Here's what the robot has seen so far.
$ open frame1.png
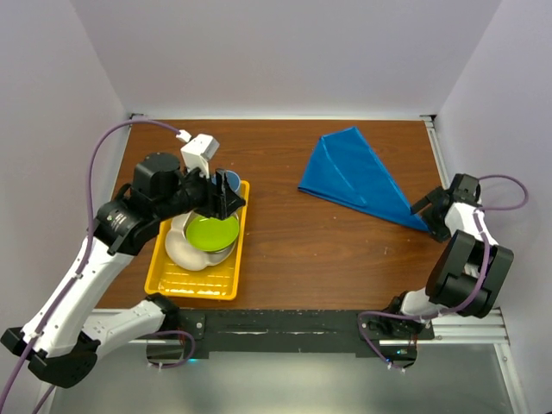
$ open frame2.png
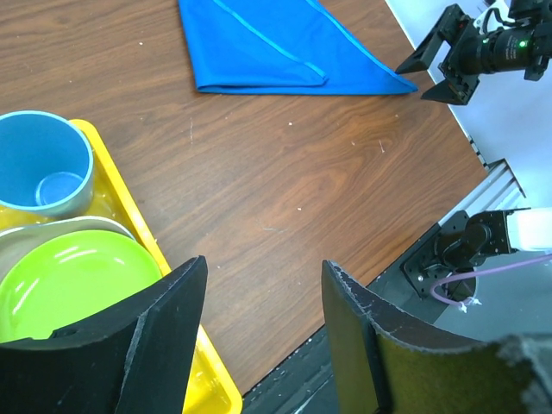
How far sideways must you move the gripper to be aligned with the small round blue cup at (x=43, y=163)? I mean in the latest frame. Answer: 25.1 cm to the left
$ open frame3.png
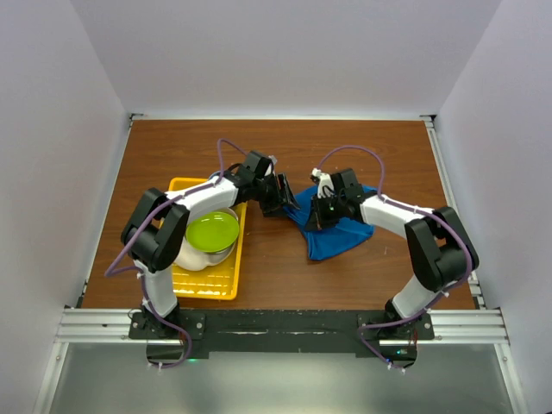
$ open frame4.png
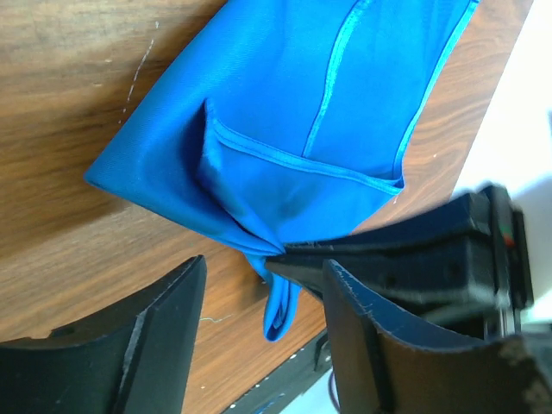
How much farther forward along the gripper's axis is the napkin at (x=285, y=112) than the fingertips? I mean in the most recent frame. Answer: roughly 10.1 cm
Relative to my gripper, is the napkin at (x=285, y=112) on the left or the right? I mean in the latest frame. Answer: right
